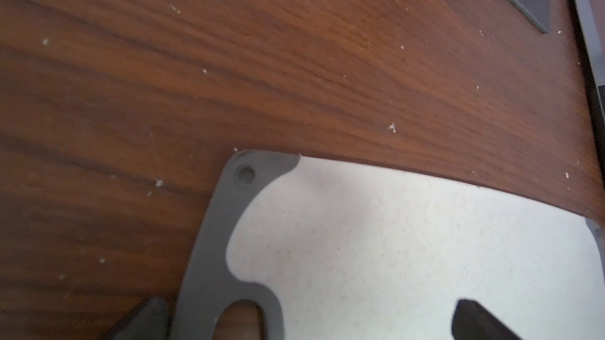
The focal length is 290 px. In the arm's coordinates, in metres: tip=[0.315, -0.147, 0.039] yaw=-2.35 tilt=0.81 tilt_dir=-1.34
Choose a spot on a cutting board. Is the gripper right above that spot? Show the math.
Cutting board: at (355, 249)
Where the gripper would land: (279, 283)
Gap right in the picture ≈ 0.037 m
Gap up in the picture ≈ 0.008 m
Picture right, in the arm's axes = (cos(yaw), sin(yaw)) = (cos(-2.35), sin(-2.35)) = (-0.703, -0.711)
Picture up, in the arm's axes = (-sin(yaw), cos(yaw)) = (0.711, -0.703)
Move = gap right * picture right + gap up * picture up = 0.037 * (-0.703, -0.711) + 0.008 * (0.711, -0.703) = (-0.020, -0.032) m
Target = tip + move = (0.315, -0.147) + (-0.020, -0.032) = (0.295, -0.179) m
Distance to move = sqrt((-0.020)^2 + (-0.032)^2) = 0.038 m
Lined up (within 0.02 m)? 0.038 >= 0.02, so no
